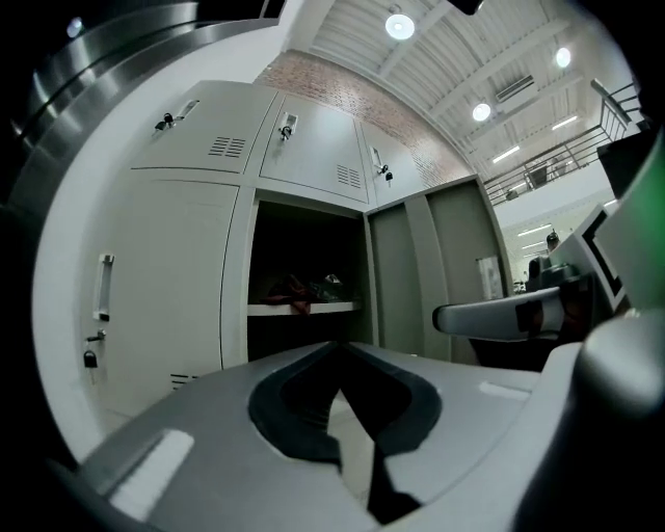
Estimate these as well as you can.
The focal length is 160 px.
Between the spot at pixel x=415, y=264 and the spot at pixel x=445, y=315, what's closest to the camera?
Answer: The spot at pixel x=445, y=315.
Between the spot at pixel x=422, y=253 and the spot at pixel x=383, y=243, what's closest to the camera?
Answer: The spot at pixel x=422, y=253.
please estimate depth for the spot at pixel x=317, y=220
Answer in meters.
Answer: 0.387 meters.
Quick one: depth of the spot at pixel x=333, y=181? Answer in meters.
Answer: 0.346 meters.
